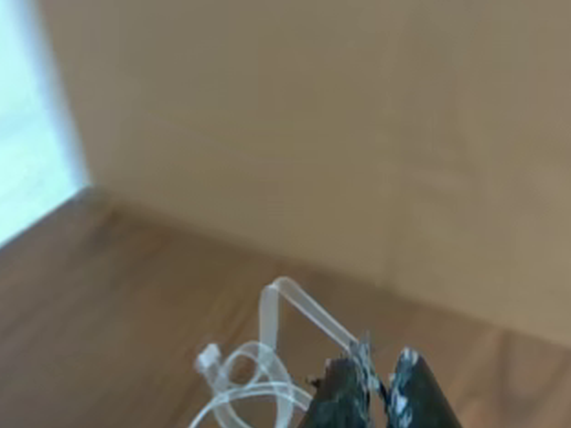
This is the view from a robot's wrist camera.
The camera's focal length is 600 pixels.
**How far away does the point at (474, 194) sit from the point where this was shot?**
Relative to the camera, the point at (474, 194) sits at a depth of 48.3cm.

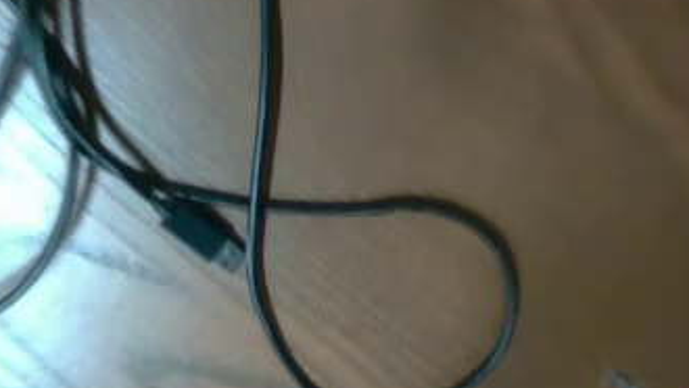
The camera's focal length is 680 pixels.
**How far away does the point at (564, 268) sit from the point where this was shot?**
Relative to the camera, the point at (564, 268) sits at a depth of 32.0cm.

